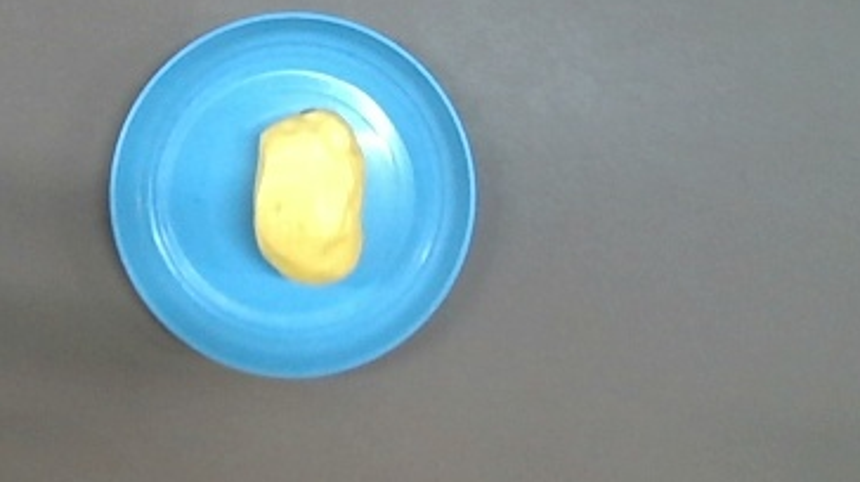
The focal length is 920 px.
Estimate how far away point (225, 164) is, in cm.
50.7
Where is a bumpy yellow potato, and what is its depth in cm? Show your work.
Position in the image: (308, 192)
Edge pixels: (310, 112), (310, 282)
Size in the image = 282 − 112 = 170 px
Actual size ≈ 8.8 cm
Depth = focal length × actual size / size in the image = 920 × 8.8 / 170 = 47.6 cm
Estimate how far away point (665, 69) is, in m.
0.51
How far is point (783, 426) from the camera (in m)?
0.52
